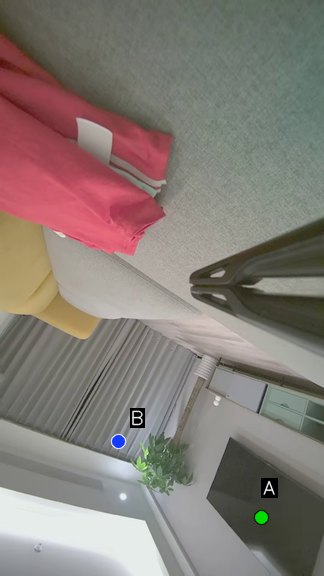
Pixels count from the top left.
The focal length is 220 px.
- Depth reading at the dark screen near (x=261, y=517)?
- ~1.92 meters.
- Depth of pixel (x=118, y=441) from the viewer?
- ~3.50 meters.
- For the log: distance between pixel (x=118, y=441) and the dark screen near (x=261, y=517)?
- ~2.38 meters.
